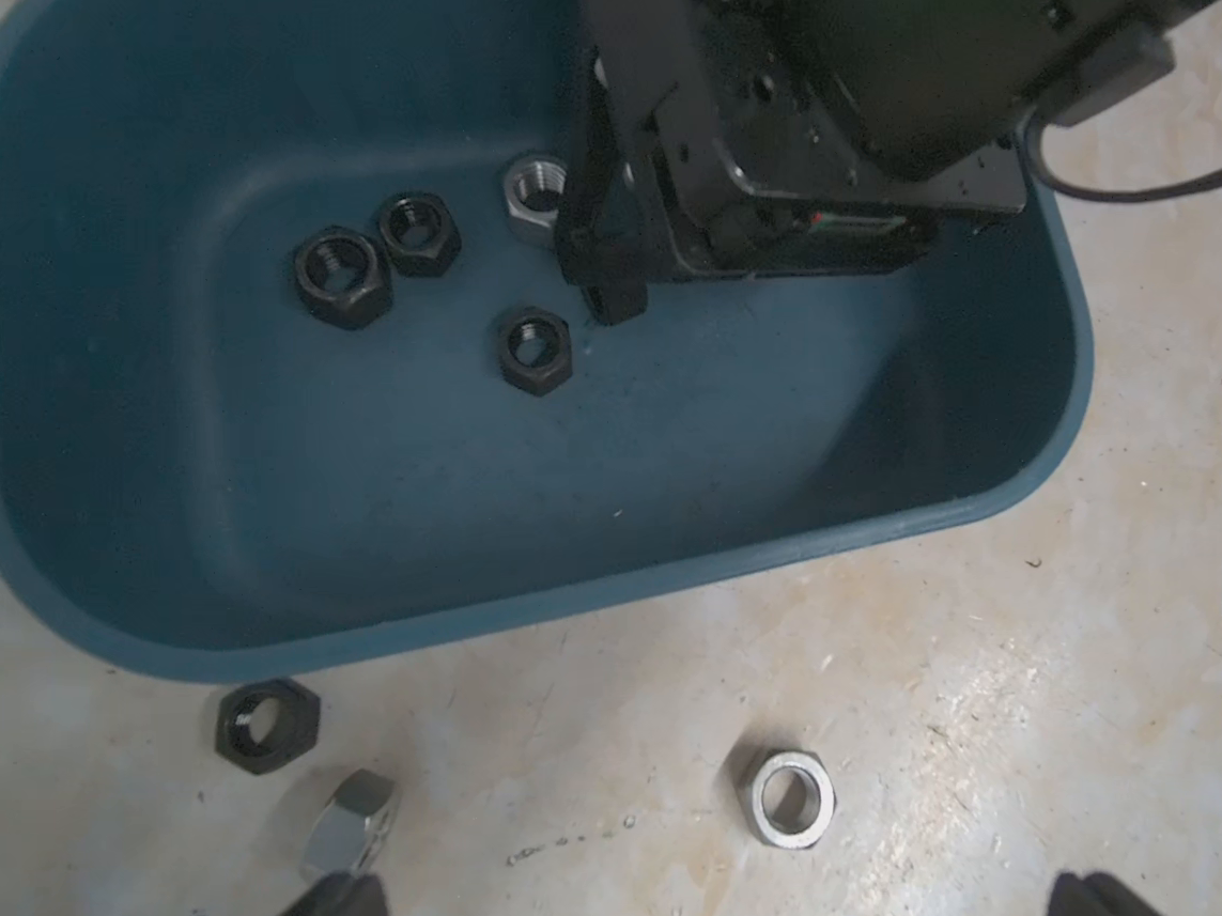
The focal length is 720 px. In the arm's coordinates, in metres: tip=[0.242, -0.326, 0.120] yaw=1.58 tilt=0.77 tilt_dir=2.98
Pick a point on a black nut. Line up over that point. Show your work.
Black nut: at (340, 273)
Spot straight below the gripper: (630, 797)
Offset right in the image ≈ -0.090 m
Offset up in the image ≈ 0.137 m
Image right, in the arm's axes = (cos(yaw), sin(yaw)) = (cos(1.58), sin(1.58)) = (-0.009, 1.000)
Image up, in the arm's axes = (-sin(yaw), cos(yaw)) = (-1.000, -0.009)
Move = offset right × image right + offset up × image up = -0.090 × (-0.009, 1.000) + 0.137 × (-1.000, -0.009) = (-0.136, -0.091) m
New position = tip + move = (0.242, -0.326) + (-0.136, -0.091) = (0.106, -0.417) m
Distance to move = √((-0.136)² + (-0.091)²) = 0.164 m
Lined up before the move (within 0.02 m)? 0.164 ≥ 0.02, so no
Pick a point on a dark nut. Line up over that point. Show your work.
Dark nut: at (418, 228)
Spot straight below the gripper: (630, 797)
Offset right in the image ≈ -0.070 m
Offset up in the image ≈ 0.154 m
Image right, in the arm's axes = (cos(yaw), sin(yaw)) = (cos(1.58), sin(1.58)) = (-0.009, 1.000)
Image up, in the arm's axes = (-sin(yaw), cos(yaw)) = (-1.000, -0.009)
Move = offset right × image right + offset up × image up = -0.070 × (-0.009, 1.000) + 0.154 × (-1.000, -0.009) = (-0.153, -0.071) m
New position = tip + move = (0.242, -0.326) + (-0.153, -0.071) = (0.089, -0.397) m
Distance to move = √((-0.153)² + (-0.071)²) = 0.169 m
Lined up before the move (within 0.02 m)? 0.169 ≥ 0.02, so no
